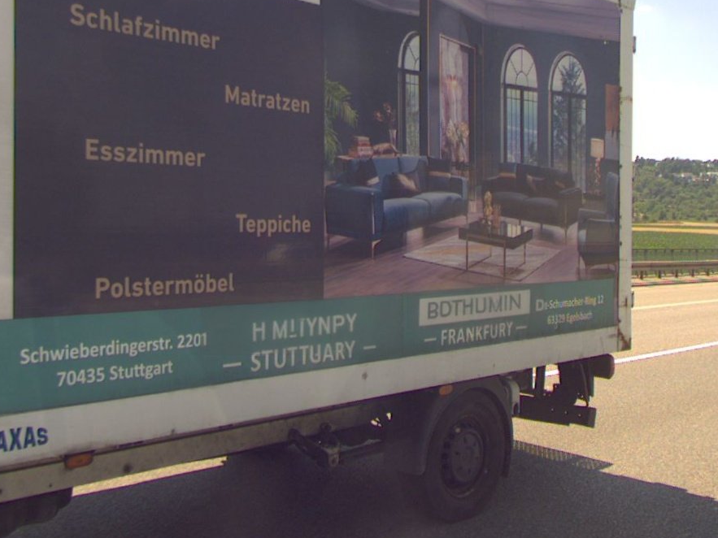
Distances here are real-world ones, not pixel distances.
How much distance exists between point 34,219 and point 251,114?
0.94m

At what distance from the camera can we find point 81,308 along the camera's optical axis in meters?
2.85

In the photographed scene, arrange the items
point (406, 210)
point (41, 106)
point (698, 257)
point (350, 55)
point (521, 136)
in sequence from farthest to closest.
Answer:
point (698, 257), point (521, 136), point (406, 210), point (350, 55), point (41, 106)

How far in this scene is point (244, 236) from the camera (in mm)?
3190

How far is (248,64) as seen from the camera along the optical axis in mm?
3150

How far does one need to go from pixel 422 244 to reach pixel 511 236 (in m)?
0.72

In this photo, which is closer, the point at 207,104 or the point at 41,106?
the point at 41,106

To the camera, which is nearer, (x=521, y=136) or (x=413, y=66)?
(x=413, y=66)

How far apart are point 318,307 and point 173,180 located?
0.86 meters

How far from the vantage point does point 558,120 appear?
4.71 meters

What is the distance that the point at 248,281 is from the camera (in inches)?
126

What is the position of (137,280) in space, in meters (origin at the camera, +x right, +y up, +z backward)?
(-0.80, -0.04, -2.88)

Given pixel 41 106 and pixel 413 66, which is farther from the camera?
pixel 413 66

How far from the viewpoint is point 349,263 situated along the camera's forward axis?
11.7 ft

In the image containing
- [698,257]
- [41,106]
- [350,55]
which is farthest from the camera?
[698,257]

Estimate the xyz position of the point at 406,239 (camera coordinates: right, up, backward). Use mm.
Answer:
(223, 137, -3847)

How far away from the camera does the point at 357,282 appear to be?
362cm

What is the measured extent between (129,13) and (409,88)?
1460 millimetres

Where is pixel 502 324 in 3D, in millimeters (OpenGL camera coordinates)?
(754, -280, -4354)

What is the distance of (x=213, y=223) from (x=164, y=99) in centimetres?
49

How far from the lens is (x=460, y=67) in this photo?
4.08 meters

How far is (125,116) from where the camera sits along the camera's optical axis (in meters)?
2.83

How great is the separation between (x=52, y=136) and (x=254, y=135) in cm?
79
